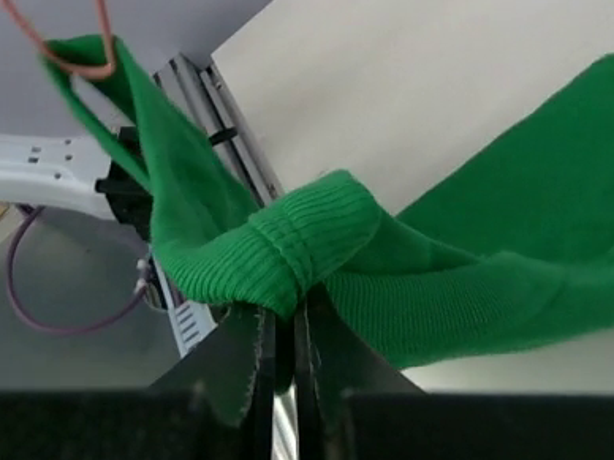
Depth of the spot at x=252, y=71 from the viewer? 722 millimetres from the camera.
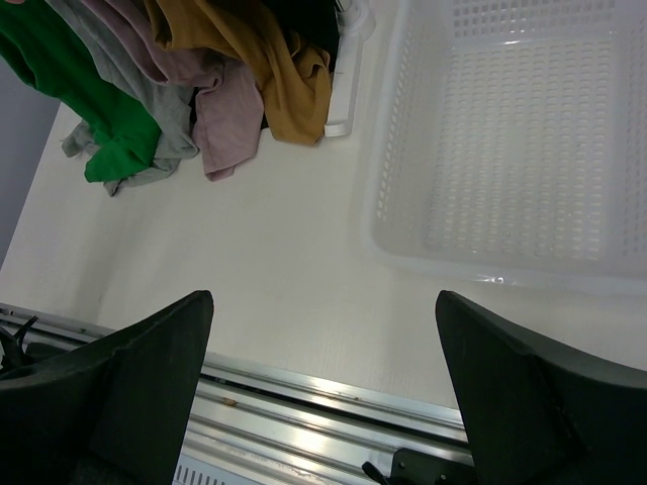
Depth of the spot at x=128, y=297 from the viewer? 603 millimetres from the camera.
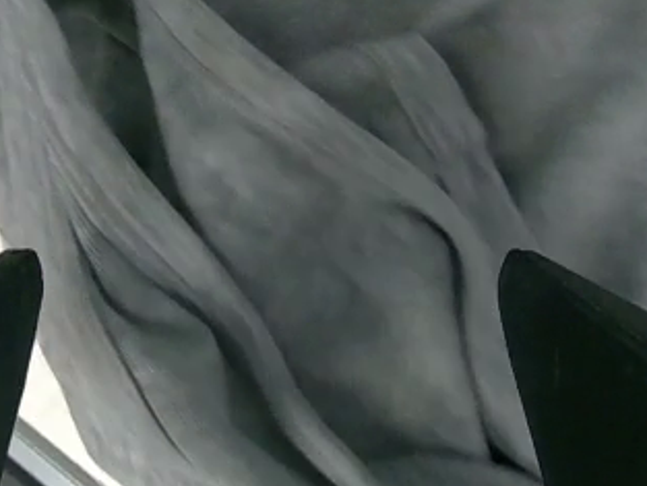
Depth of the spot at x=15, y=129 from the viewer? 174 millimetres from the camera.
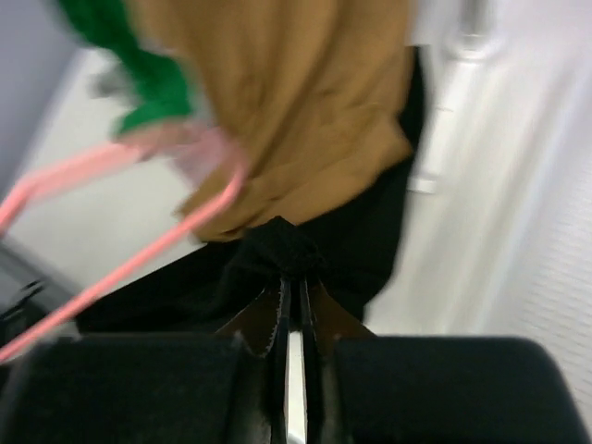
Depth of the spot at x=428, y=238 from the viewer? 400 millimetres from the camera.
